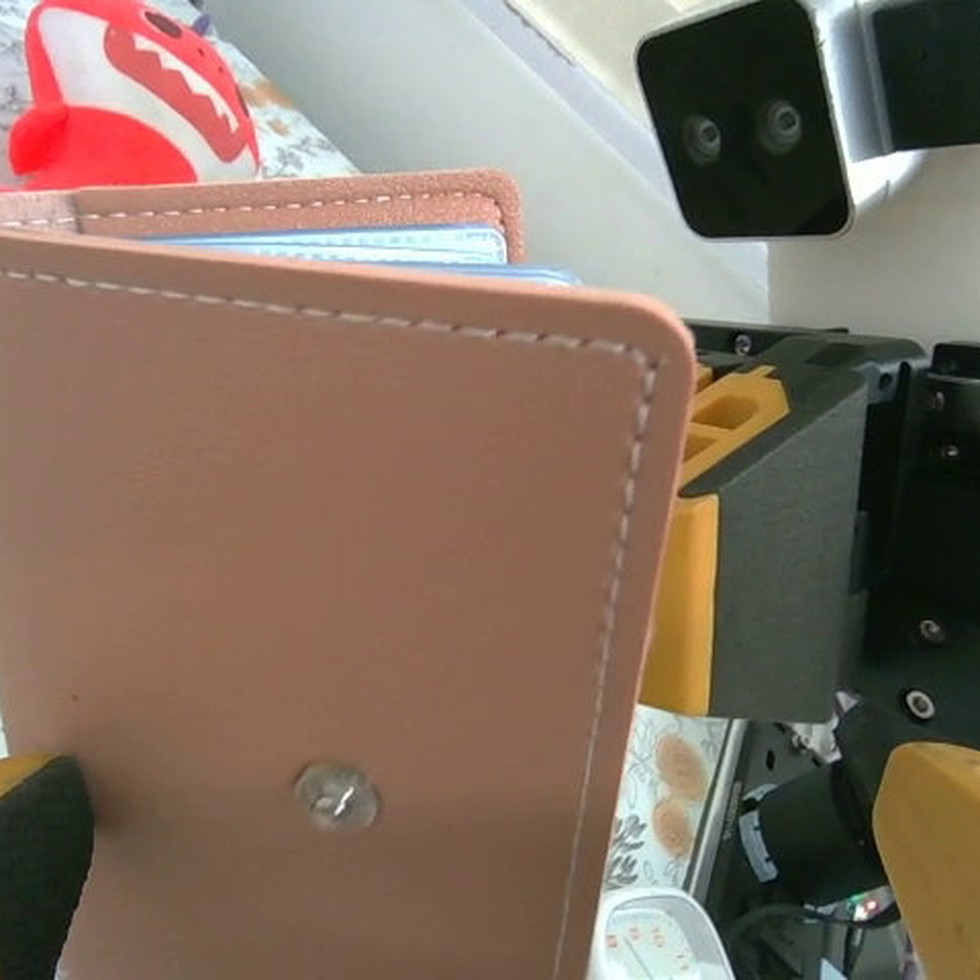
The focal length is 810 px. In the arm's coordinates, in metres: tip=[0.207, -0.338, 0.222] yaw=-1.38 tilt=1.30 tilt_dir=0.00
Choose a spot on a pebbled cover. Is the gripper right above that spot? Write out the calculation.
Pebbled cover: at (301, 515)
Spot straight below the gripper: below the picture
Error right in the picture ≈ -0.035 m
Error up in the picture ≈ 0.009 m
Picture right, in the arm's axes = (cos(yaw), sin(yaw)) = (cos(-1.38), sin(-1.38)) = (0.190, -0.982)
Picture up, in the arm's axes = (-sin(yaw), cos(yaw)) = (0.982, 0.190)
Move = error right × picture right + error up × picture up = -0.035 × (0.190, -0.982) + 0.009 × (0.982, 0.190) = (0.002, 0.036) m
Target = tip + move = (0.207, -0.338) + (0.002, 0.036) = (0.209, -0.302) m
Length of the move = √(0.002² + 0.036²) = 0.036 m
Lined up (within 0.02 m)? 0.036 ≥ 0.02, so no
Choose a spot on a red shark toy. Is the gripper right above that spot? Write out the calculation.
Red shark toy: at (137, 103)
Spot straight below the gripper: below the picture
Error right in the picture ≈ -0.114 m
Error up in the picture ≈ 0.375 m
Picture right, in the arm's axes = (cos(yaw), sin(yaw)) = (cos(-1.38), sin(-1.38)) = (0.190, -0.982)
Picture up, in the arm's axes = (-sin(yaw), cos(yaw)) = (0.982, 0.190)
Move = error right × picture right + error up × picture up = -0.114 × (0.190, -0.982) + 0.375 × (0.982, 0.190) = (0.347, 0.183) m
Target = tip + move = (0.207, -0.338) + (0.347, 0.183) = (0.554, -0.155) m
Length of the move = √(0.347² + 0.183²) = 0.392 m
Lined up (within 0.02 m)? 0.392 ≥ 0.02, so no
